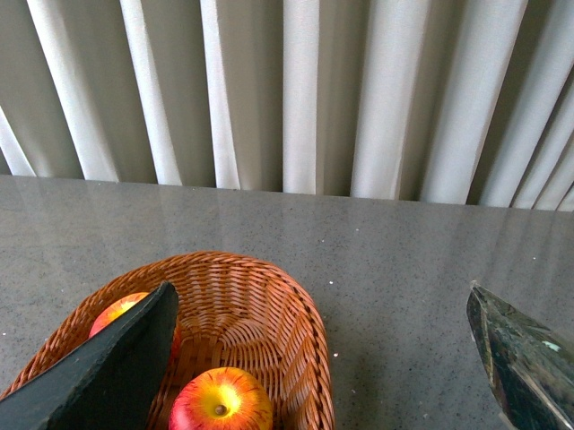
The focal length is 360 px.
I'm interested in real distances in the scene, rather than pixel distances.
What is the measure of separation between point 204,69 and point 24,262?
41.2 centimetres

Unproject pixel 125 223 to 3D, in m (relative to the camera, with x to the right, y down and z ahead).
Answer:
(-0.265, 0.005, 0.585)

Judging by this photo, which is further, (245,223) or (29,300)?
(245,223)

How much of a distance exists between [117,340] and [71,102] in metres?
0.683

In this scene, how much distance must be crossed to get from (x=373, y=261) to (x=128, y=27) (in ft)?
1.679

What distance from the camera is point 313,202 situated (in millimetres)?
649

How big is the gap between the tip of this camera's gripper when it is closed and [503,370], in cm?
4.8

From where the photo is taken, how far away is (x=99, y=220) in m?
0.593

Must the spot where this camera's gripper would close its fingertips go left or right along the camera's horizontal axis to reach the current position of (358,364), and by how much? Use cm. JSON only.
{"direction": "right", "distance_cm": 6.5}

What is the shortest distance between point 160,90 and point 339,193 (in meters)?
0.371

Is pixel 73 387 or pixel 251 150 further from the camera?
pixel 251 150

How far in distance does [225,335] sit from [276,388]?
84mm

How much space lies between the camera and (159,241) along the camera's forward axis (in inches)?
21.42

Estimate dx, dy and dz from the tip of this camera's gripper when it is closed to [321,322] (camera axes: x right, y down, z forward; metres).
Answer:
(0.022, 0.068, 0.213)

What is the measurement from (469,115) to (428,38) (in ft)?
0.445

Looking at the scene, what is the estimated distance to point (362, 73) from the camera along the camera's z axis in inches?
23.14

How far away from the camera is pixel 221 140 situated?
0.631m

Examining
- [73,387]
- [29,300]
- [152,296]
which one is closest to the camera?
[73,387]

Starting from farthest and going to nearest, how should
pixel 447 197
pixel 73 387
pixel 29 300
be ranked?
pixel 447 197 > pixel 29 300 > pixel 73 387

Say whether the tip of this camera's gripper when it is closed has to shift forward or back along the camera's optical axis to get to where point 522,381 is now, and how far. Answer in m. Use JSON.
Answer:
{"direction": "back", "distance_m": 0.024}

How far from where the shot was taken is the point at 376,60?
1.789 ft

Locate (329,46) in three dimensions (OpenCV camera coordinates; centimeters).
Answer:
(6.5, -26.4, 54.0)

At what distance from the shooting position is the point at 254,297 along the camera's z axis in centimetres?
39.0

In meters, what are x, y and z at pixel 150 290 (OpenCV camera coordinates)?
(-0.143, 0.074, 0.374)

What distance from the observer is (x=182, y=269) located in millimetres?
391

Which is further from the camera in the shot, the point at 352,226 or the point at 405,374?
the point at 352,226

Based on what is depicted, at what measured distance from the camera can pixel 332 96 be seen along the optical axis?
59.1cm
